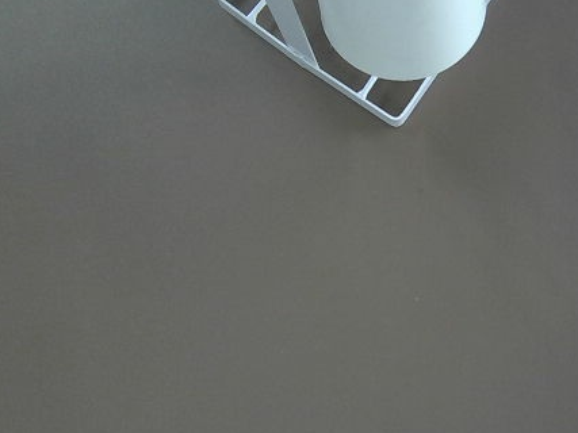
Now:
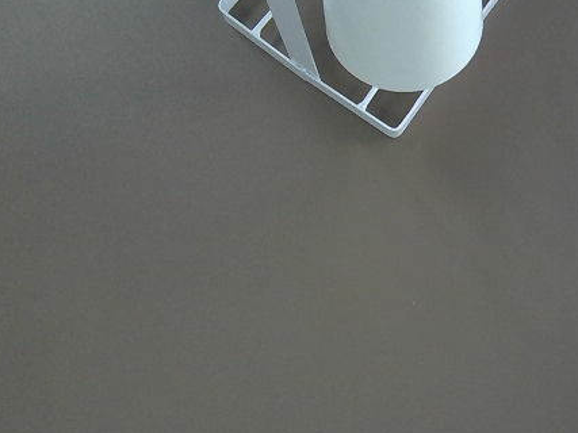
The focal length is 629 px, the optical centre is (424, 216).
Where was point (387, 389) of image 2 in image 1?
[390, 387]
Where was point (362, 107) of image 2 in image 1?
[362, 96]
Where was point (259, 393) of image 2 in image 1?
[258, 391]
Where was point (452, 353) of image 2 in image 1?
[457, 351]
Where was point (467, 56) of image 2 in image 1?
[469, 42]
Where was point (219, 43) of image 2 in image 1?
[214, 30]
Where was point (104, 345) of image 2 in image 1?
[101, 343]
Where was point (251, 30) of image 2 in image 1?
[246, 16]
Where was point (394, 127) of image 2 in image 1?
[396, 116]
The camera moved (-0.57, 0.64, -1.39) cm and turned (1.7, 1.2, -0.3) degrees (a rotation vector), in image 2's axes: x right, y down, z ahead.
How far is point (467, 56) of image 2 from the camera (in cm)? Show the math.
In image 1: (469, 42)
Lens distortion: small
With the camera's turn undone = (469, 42) rotated by (-1.7, -1.2, 0.3) degrees = (456, 62)
Disparity in x = 456 - 467 = -11 px
Pixels from centre = 456 - 424 = 32 px
Depth = (focal length * move right - pixels from centre * move ahead) / disparity = (629 * (-0.57) - 32 * (-1.39)) / (-11) = (-358.53 - (-44.48)) / (-11) = -314.05 / (-11) = 28.6 cm
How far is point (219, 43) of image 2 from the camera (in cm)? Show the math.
In image 1: (214, 30)
Lens distortion: small
With the camera's turn undone = (214, 30) rotated by (-1.7, -1.2, 0.3) degrees = (202, 48)
Disparity in x = 202 - 219 = -17 px
Pixels from centre = 202 - 424 = -222 px
Depth = (focal length * move right - pixels from centre * move ahead) / disparity = (629 * (-0.57) - (-222) * (-1.39)) / (-17) = (-358.53 - 308.58) / (-17) = -667.11 / (-17) = 39.2 cm
